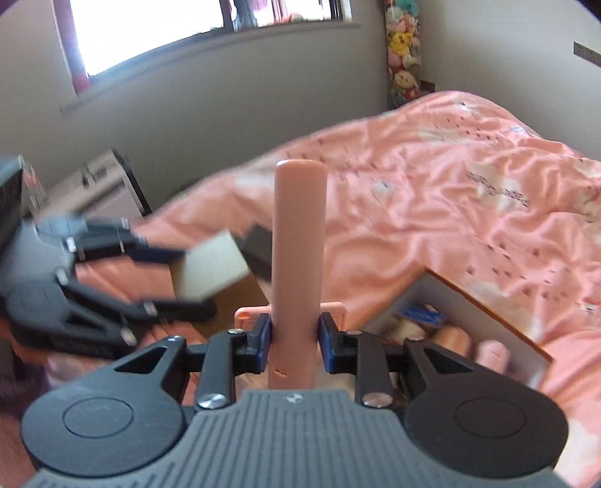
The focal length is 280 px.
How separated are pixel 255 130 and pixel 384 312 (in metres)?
1.546

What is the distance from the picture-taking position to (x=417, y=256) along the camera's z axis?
42.5 centimetres

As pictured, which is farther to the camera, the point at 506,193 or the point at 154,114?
the point at 154,114

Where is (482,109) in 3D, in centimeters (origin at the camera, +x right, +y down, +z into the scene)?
(78.6, -60.4, 87.6)

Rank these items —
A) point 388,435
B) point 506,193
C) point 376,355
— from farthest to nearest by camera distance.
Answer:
point 506,193, point 376,355, point 388,435

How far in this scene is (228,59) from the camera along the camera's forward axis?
49.14 inches

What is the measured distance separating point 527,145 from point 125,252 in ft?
3.565

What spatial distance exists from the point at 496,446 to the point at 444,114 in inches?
42.82

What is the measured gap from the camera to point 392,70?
1784 millimetres

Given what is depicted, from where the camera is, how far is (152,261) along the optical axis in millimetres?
203

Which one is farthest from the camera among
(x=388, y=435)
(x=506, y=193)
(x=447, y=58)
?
(x=447, y=58)

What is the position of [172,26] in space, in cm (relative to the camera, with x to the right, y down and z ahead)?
(-65.5, -121.1, 103.2)

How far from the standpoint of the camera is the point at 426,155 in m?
0.641

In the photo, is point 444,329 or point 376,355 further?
point 444,329

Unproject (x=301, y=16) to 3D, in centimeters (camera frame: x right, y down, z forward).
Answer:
(4.2, -167.3, 146.8)

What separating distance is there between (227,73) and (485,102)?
1.324 m

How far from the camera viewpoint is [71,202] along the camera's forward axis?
0.696 metres

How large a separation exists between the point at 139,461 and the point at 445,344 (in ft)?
1.132

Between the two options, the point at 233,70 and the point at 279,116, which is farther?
the point at 279,116

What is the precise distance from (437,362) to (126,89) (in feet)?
5.119

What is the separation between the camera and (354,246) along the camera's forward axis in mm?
450

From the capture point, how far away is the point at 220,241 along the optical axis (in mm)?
207

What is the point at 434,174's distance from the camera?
0.594m
